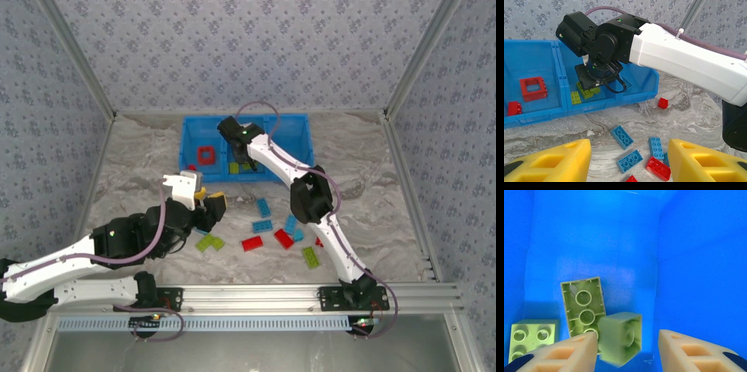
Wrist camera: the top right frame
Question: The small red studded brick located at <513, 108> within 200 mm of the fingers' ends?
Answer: Nope

